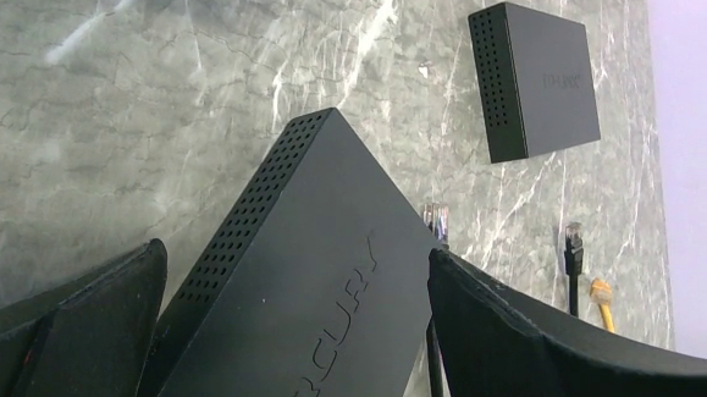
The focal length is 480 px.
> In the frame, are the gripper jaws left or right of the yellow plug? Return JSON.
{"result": "left"}
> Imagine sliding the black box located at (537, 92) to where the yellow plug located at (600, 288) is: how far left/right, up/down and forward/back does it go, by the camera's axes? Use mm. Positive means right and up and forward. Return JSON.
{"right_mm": 108, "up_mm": -153, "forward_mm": 109}
